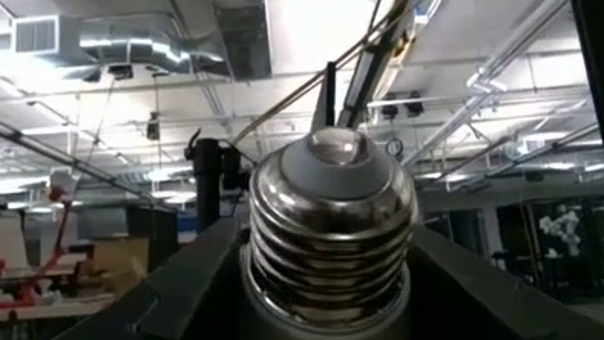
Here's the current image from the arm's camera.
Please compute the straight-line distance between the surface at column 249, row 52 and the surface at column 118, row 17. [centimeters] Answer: Roughly 105.0 centimeters.
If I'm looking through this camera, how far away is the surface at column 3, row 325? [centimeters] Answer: The depth is 220.6 centimeters.
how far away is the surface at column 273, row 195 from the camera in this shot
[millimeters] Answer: The depth is 78 millimeters.
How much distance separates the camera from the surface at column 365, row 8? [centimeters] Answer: Close to 378.1 centimeters.
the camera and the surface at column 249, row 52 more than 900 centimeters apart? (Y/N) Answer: N
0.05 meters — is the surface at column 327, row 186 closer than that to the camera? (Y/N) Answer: N
